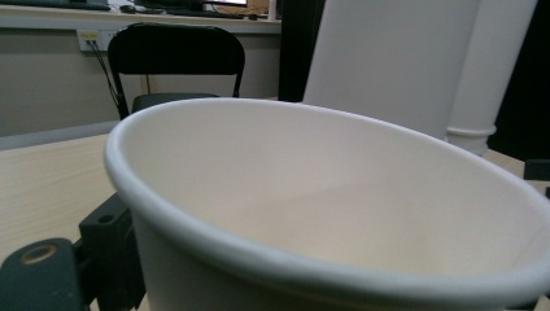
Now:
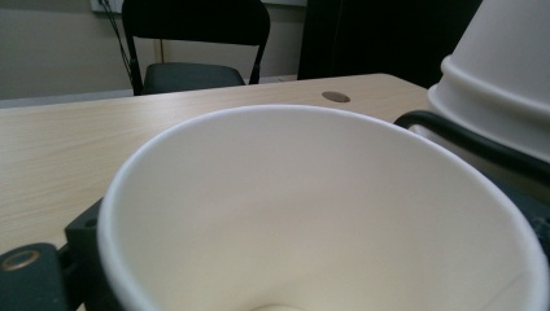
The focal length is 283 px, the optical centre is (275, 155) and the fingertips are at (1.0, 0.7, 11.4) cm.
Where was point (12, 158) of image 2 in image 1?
[14, 191]
